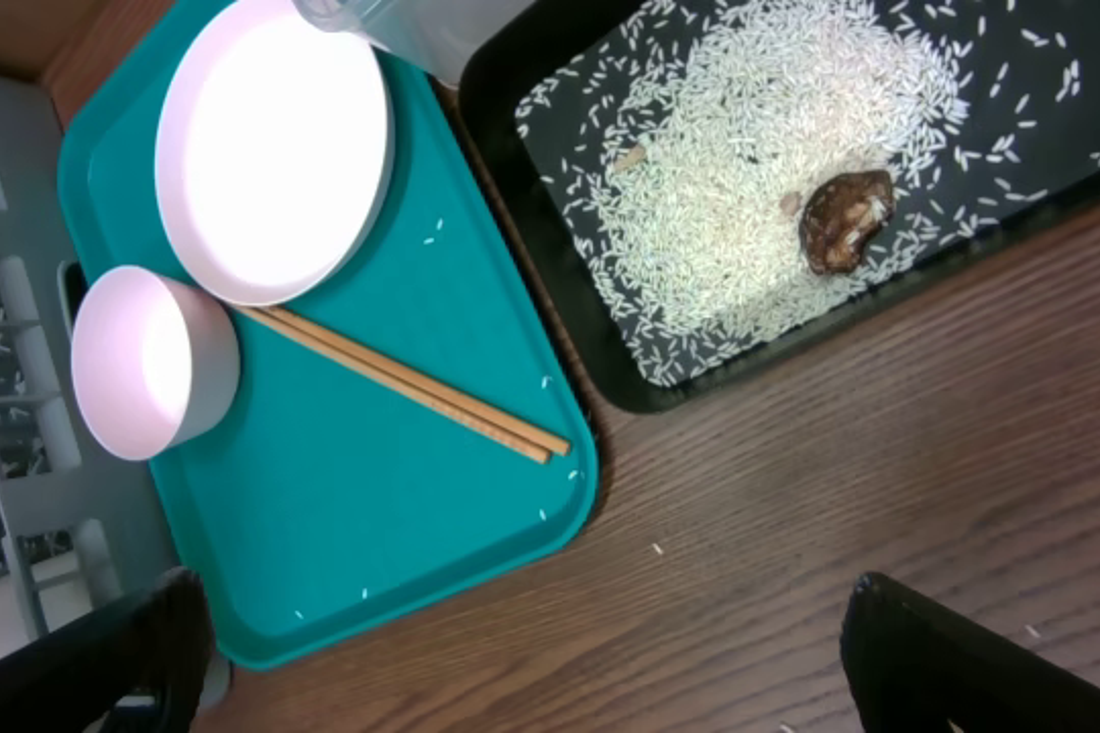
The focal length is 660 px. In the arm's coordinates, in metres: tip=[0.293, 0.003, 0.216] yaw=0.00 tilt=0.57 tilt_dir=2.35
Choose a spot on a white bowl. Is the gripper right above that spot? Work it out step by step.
White bowl: pixel (155, 349)
Going straight down, the gripper lands at: (730, 428)
Gap right in the image ≈ -0.371 m
Gap up in the image ≈ 0.032 m
Image right, in the arm's axes = (cos(yaw), sin(yaw)) = (cos(0.00), sin(0.00)) = (1.000, 0.000)
Image up, in the arm's axes = (-sin(yaw), cos(yaw)) = (0.000, 1.000)
Move = gap right * image right + gap up * image up = -0.371 * (1.000, 0.000) + 0.032 * (0.000, 1.000) = (-0.371, 0.032) m
Goal = tip + move = (0.293, 0.003) + (-0.371, 0.032) = (-0.078, 0.035) m
Distance to move = sqrt((-0.371)^2 + 0.032^2) = 0.372 m
Lined up (within 0.02 m)? 0.372 >= 0.02, so no
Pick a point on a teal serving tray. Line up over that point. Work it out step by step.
Teal serving tray: pixel (351, 508)
Going straight down, the gripper lands at: (730, 428)
Gap right in the image ≈ -0.215 m
Gap up in the image ≈ -0.061 m
Image right, in the arm's axes = (cos(yaw), sin(yaw)) = (cos(0.00), sin(0.00)) = (1.000, 0.000)
Image up, in the arm's axes = (-sin(yaw), cos(yaw)) = (0.000, 1.000)
Move = gap right * image right + gap up * image up = -0.215 * (1.000, 0.000) + (-0.061) * (0.000, 1.000) = (-0.215, -0.061) m
Goal = tip + move = (0.293, 0.003) + (-0.215, -0.061) = (0.078, -0.058) m
Distance to move = sqrt((-0.215)^2 + (-0.061)^2) = 0.223 m
Already lined up (within 0.02 m)? 0.223 >= 0.02, so no
